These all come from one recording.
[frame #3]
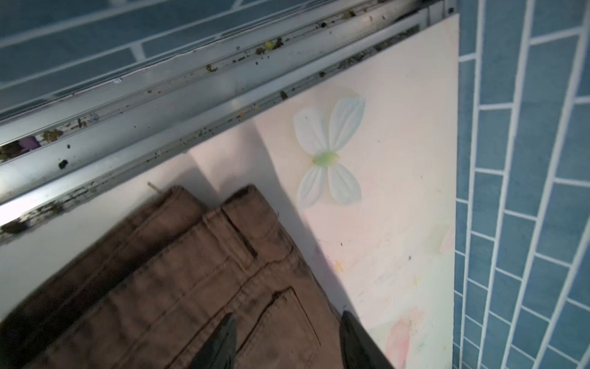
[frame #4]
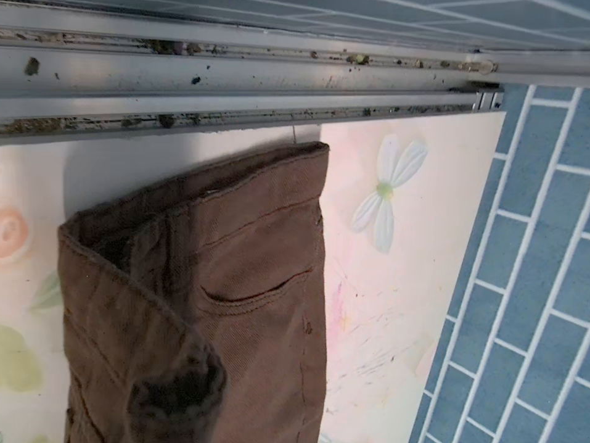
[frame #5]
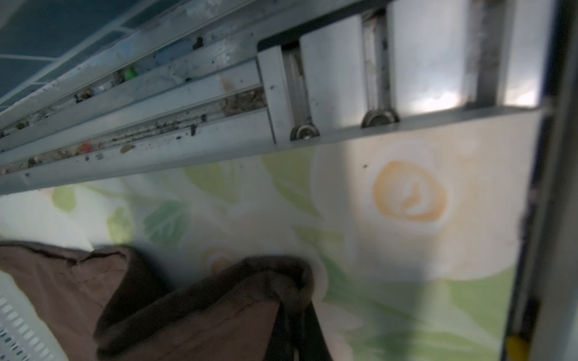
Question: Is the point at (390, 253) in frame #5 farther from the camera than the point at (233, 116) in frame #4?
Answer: no

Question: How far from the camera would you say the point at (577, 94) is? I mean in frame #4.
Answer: roughly 55.4 cm

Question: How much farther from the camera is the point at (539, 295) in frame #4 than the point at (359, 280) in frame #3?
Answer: 32.0 cm

